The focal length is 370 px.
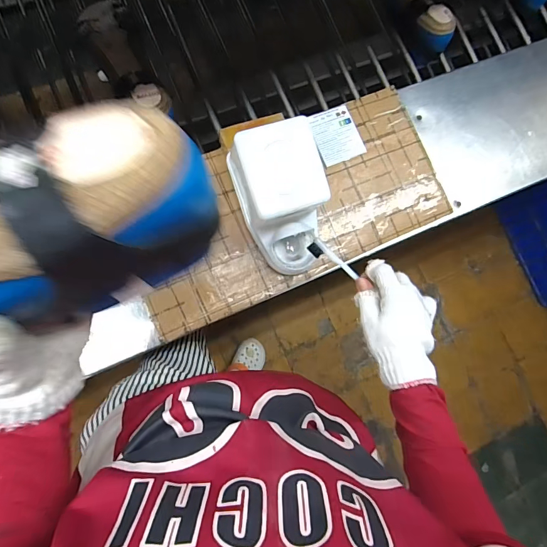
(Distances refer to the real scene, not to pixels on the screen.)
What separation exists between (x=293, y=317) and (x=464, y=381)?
718 millimetres

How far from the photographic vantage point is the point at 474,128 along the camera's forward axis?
2.106 feet

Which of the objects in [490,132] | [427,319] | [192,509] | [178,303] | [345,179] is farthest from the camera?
[490,132]

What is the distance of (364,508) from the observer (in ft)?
0.761

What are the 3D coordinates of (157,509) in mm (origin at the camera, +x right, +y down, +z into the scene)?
(-71, 145, 226)

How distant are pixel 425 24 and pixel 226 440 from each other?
72.5cm

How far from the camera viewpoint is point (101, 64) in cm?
56.0

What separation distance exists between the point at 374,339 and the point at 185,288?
0.887 ft

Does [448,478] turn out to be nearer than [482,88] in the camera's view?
Yes

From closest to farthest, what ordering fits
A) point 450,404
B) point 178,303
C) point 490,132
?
point 178,303 < point 490,132 < point 450,404

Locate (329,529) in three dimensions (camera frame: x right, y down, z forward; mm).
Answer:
(32, 145, 210)

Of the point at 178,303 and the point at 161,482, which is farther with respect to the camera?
the point at 178,303

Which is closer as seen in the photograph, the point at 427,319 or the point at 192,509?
the point at 192,509

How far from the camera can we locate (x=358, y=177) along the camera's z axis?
23.18 inches

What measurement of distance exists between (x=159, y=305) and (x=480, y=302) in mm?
1388

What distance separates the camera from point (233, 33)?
1127mm

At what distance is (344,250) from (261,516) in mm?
409

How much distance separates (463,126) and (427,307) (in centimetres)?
37.2

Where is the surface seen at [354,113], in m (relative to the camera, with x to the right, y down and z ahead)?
(0.133, -0.262, 0.604)

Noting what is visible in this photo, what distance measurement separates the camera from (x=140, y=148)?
149 millimetres

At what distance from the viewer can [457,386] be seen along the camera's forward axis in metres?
1.424

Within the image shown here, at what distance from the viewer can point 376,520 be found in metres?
0.228

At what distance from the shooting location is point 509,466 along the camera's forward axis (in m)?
1.443
